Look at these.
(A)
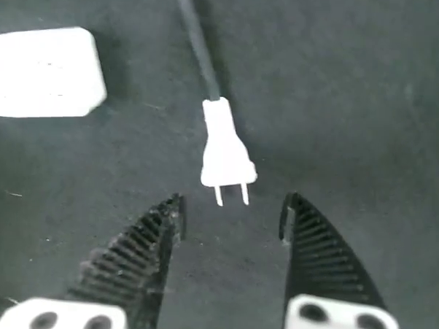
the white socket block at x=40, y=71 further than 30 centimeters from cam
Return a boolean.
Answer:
false
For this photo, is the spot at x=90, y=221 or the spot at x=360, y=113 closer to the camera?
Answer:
the spot at x=360, y=113
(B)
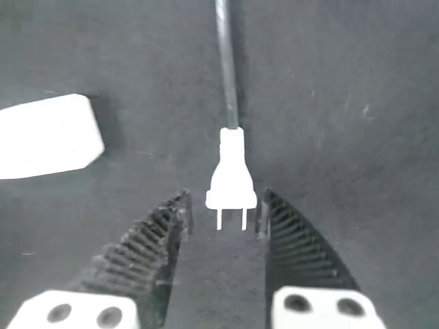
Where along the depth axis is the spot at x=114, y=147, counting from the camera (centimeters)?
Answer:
around 15.1 centimeters
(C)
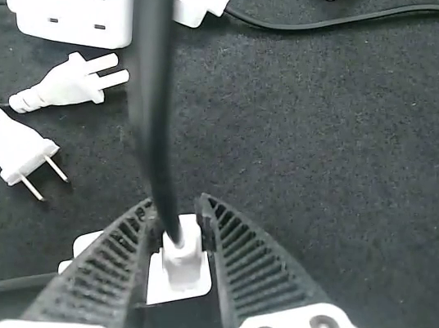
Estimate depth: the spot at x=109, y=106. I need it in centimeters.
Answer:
around 17.2 centimeters
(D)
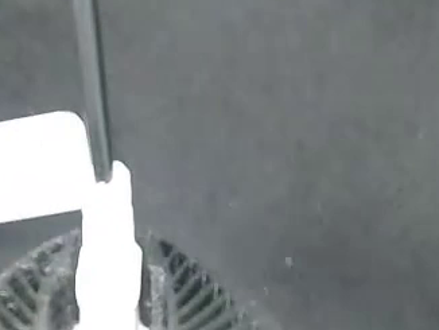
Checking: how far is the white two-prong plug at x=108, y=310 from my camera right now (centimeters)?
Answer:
around 11.7 centimeters
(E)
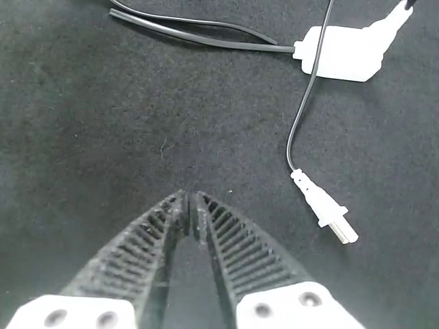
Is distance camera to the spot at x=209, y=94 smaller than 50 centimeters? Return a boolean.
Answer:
true
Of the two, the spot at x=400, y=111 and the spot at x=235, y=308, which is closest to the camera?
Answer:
the spot at x=235, y=308
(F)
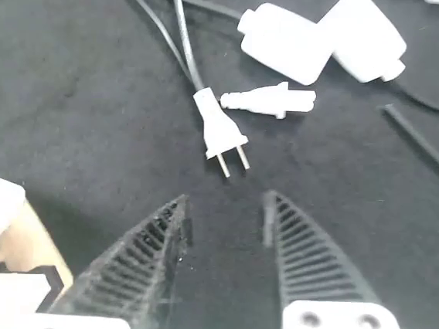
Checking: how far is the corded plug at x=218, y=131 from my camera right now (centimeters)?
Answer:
around 20.1 centimeters
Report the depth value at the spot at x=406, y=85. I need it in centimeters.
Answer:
around 22.4 centimeters
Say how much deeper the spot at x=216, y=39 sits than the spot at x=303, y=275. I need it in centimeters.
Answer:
around 13.4 centimeters
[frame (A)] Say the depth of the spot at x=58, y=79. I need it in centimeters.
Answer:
around 12.5 centimeters
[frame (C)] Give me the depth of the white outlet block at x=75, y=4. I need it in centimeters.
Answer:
around 15.9 centimeters
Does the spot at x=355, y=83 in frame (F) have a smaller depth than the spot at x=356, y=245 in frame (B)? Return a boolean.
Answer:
false
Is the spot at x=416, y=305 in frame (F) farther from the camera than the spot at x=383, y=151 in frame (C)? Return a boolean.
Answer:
true
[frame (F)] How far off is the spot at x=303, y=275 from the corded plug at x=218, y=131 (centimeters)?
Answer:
around 12.2 centimeters
